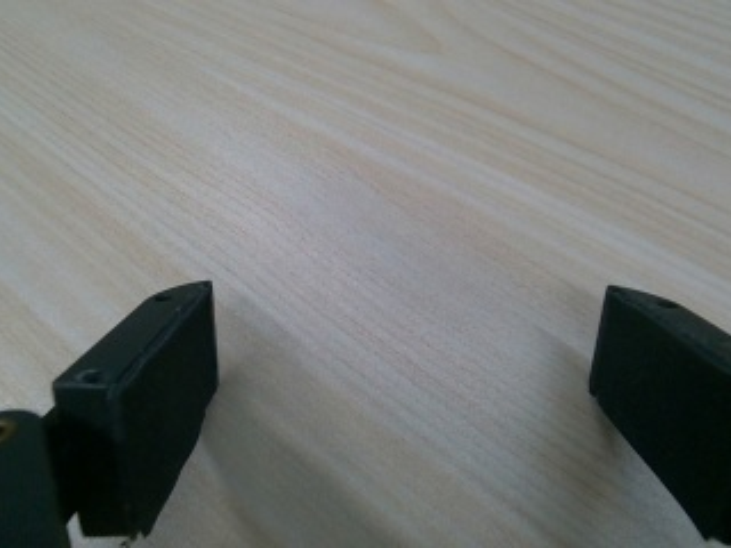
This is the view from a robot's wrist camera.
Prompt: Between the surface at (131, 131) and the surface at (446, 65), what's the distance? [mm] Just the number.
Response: 96

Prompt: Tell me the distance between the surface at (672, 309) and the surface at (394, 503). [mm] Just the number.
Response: 60

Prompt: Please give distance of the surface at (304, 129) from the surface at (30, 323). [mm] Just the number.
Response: 85

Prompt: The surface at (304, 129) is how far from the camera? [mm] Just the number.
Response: 141

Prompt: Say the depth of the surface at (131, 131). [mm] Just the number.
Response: 140

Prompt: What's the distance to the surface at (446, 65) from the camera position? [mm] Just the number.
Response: 155

